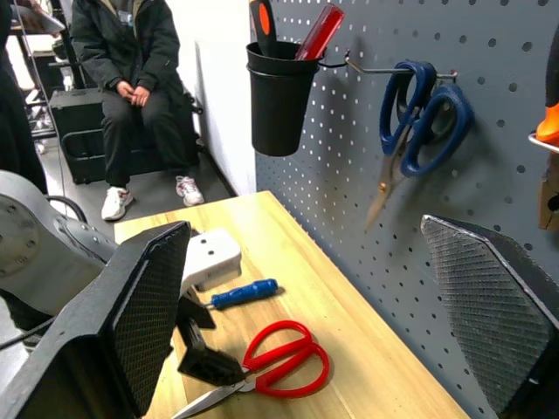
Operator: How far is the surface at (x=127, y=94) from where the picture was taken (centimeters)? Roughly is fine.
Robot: about 165 centimeters
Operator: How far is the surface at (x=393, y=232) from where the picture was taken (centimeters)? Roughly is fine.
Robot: about 39 centimeters
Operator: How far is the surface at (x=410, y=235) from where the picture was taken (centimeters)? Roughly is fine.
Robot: about 36 centimeters
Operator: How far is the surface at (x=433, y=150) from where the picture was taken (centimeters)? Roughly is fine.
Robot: about 28 centimeters
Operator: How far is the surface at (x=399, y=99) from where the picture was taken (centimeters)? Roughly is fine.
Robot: about 28 centimeters
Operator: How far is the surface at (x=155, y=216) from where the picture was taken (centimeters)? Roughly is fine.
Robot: about 63 centimeters
